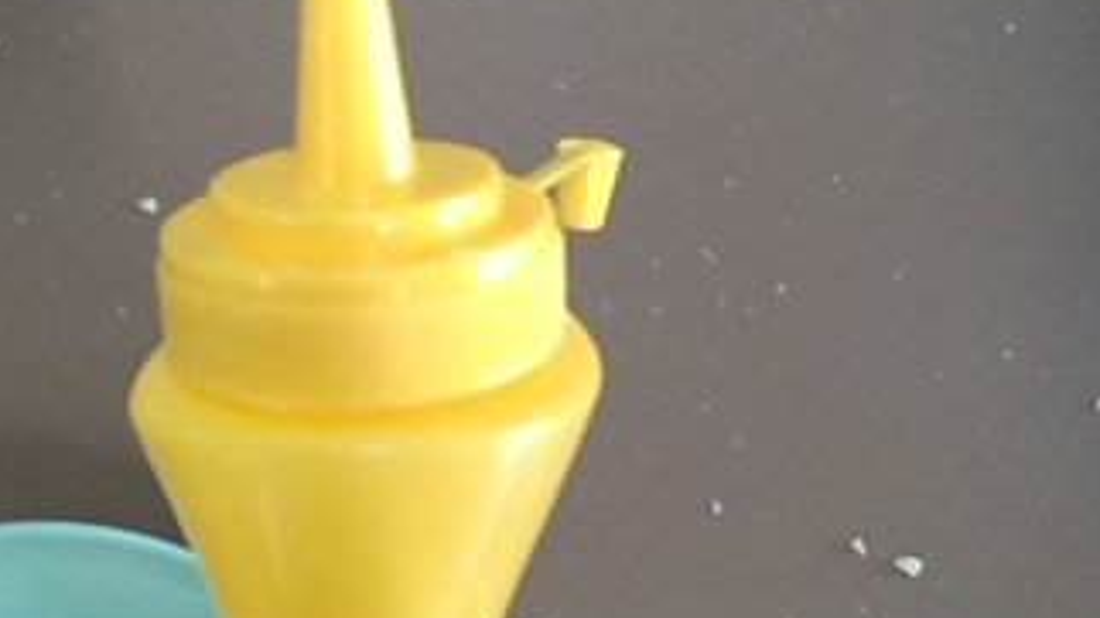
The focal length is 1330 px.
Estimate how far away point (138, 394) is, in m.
0.12
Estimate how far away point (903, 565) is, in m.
0.40
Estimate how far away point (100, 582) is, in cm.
36.2
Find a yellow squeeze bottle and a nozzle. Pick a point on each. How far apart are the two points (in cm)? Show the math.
Yellow squeeze bottle: pixel (360, 408), depth ~ 11.4 cm
Nozzle: pixel (353, 110), depth ~ 12.0 cm
Offset in the image plane ~ 2.6 cm
Depth offset = 12.0 - 11.4 = 0.6 cm
Total distance = sqrt(offset in the image plane**2 + depth offset**2) = sqrt(2.6**2 + 0.6**2) = 2.7 cm
